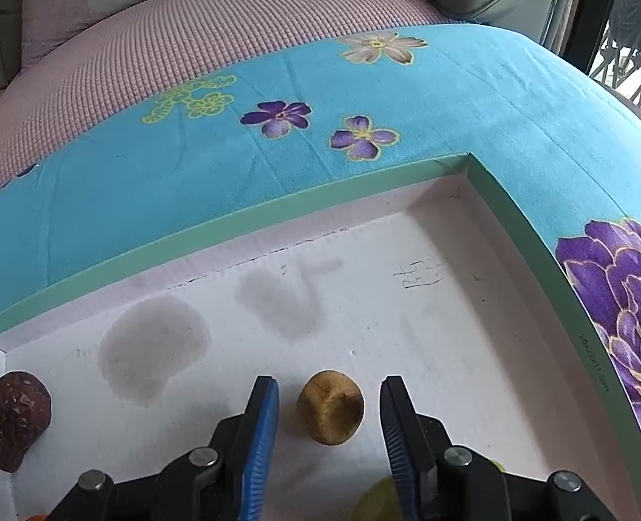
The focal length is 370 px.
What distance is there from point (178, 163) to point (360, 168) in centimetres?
12.0

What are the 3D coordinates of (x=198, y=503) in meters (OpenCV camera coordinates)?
(-0.025, 0.048, 0.061)

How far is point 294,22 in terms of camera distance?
1.160ft

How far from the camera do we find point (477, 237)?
0.179 meters

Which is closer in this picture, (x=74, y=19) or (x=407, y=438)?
(x=407, y=438)

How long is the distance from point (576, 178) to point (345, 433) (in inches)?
8.16

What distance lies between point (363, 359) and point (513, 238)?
0.294 ft

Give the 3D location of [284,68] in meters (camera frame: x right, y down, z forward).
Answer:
(-0.031, -0.164, 0.286)

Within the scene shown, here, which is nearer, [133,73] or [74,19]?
[133,73]

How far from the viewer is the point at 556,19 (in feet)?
1.402

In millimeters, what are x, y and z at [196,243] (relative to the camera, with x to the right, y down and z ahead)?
(-56, -8, 163)

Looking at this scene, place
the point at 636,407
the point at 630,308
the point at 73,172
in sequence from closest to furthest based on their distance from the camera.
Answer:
the point at 636,407 → the point at 630,308 → the point at 73,172

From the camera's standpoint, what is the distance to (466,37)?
1.024 feet

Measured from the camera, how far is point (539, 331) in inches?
5.85

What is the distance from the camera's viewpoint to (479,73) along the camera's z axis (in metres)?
0.269

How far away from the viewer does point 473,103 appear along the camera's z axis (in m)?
0.243

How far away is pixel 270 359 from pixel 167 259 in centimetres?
6.7

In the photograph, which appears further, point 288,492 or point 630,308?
point 630,308

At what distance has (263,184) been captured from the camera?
21.1 cm

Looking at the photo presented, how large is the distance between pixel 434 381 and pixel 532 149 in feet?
0.562

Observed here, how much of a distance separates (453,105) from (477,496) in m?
0.252

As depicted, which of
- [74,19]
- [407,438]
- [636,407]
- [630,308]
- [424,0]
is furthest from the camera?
[74,19]

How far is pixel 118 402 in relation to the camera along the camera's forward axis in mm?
146
